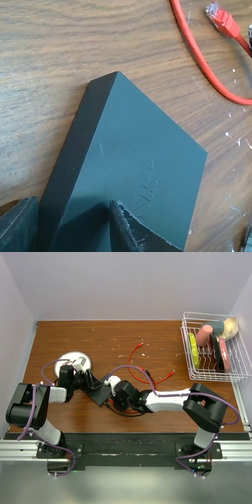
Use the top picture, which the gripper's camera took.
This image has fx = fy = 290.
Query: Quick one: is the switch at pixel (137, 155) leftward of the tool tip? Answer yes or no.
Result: no
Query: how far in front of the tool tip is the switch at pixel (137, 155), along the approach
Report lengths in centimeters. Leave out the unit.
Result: 3.0
